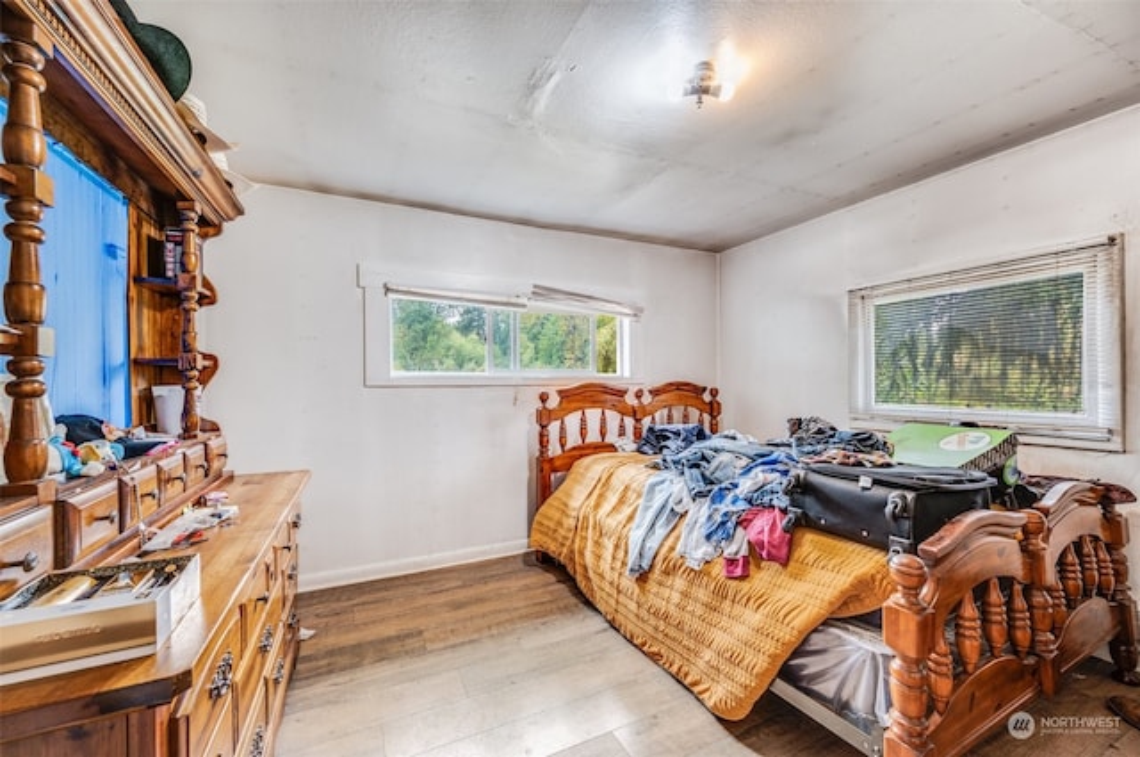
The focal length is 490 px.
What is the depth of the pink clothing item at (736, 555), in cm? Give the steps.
Endpoints: (738, 526), (738, 579)
True span ≈ 19.6 cm
Span in the image = 579 − 526 = 53 px
Depth = focal length × true span ÷ span in the image = 490 × 19.6 ÷ 53 = 181.2 cm
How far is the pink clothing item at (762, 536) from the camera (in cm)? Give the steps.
Endpoints: (766, 507), (766, 561)
True span ≈ 19.3 cm
Span in the image = 561 − 507 = 54 px
Depth = focal length × true span ÷ span in the image = 490 × 19.3 ÷ 54 = 175.1 cm
